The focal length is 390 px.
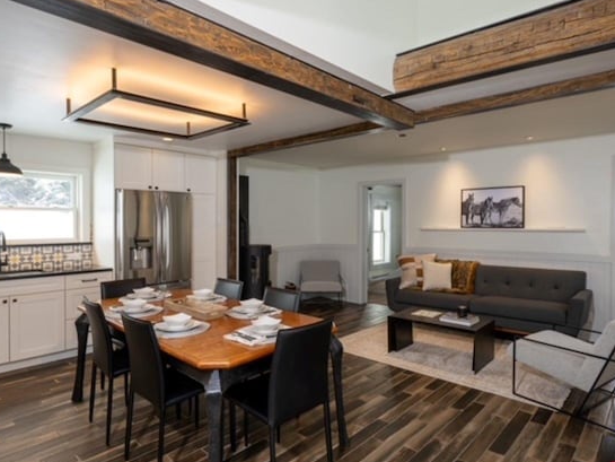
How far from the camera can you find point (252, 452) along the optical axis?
8.16 ft

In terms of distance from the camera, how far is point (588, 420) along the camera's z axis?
9.19 ft

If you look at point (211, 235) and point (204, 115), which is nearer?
point (204, 115)

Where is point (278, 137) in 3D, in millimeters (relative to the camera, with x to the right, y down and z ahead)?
(-344, -1100, 4642)

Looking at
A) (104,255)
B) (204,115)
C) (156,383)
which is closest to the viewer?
(156,383)

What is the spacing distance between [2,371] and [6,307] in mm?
620

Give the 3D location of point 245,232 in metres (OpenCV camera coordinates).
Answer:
(-0.95, 0.02, 6.04)

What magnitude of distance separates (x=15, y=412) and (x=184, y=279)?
2.16m

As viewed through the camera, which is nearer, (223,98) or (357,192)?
(223,98)

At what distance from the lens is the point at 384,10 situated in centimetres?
286

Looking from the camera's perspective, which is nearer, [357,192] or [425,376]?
[425,376]

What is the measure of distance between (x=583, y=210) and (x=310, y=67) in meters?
4.22

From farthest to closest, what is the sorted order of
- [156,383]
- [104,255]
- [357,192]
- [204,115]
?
[357,192]
[104,255]
[204,115]
[156,383]

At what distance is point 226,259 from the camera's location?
5.47 meters

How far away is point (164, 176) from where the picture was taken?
15.8 feet

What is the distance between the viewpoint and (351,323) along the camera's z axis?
5.60 metres

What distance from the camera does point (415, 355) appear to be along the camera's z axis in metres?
4.22

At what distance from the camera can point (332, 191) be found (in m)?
7.55

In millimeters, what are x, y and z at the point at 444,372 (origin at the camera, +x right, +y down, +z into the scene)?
(1309, 1352, 3759)

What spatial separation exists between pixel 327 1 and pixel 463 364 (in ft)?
11.3

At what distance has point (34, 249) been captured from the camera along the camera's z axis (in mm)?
4497

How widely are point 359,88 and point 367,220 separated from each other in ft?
14.1

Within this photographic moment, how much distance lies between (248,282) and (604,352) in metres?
4.37
